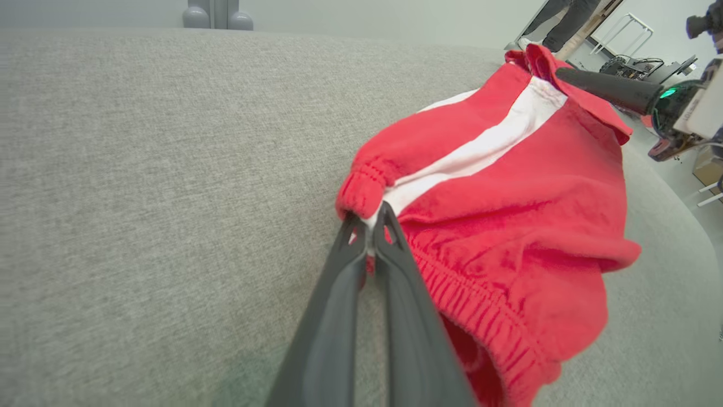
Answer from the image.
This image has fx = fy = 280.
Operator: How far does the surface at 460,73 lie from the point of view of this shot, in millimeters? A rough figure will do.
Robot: 326
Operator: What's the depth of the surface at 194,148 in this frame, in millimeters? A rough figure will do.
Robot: 141
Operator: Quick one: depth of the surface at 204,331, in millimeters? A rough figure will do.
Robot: 100
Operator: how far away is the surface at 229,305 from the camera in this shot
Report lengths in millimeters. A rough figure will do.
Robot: 107
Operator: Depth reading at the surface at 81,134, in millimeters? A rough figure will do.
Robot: 124
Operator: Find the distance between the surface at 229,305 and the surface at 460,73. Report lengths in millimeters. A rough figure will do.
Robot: 335
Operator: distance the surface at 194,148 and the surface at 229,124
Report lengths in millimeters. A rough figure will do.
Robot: 25
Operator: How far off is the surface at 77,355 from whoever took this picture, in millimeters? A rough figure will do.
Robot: 84
